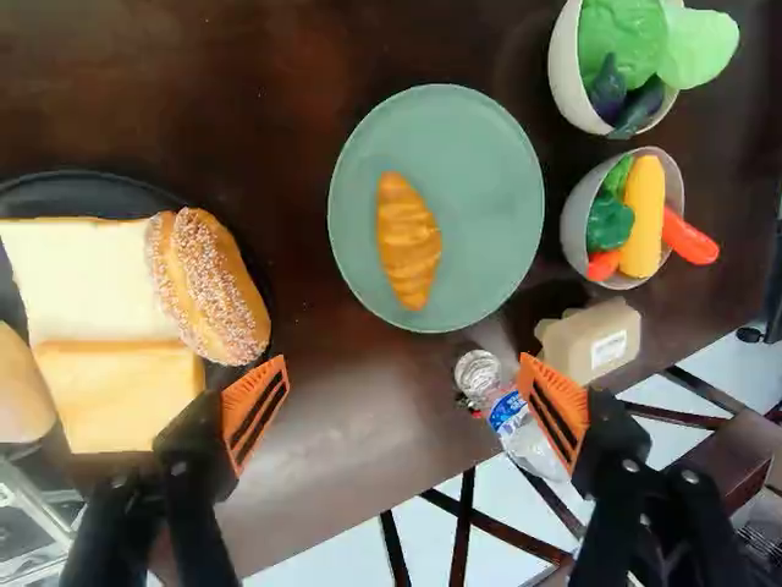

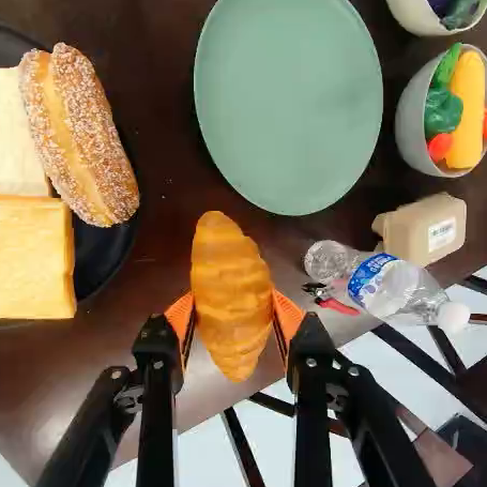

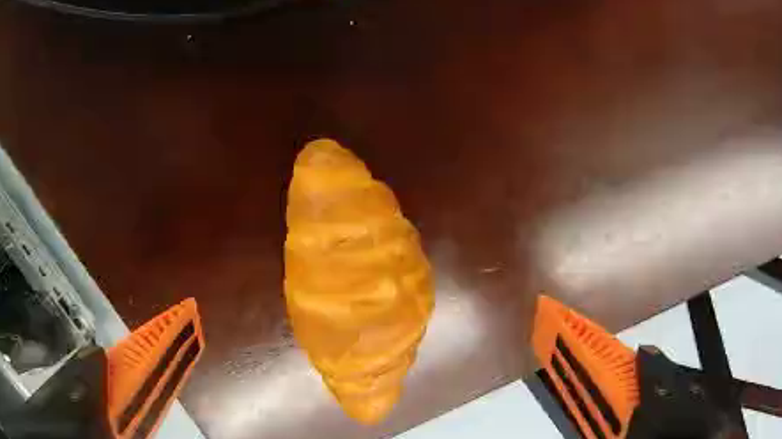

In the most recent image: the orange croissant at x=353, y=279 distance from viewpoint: 17.0 cm
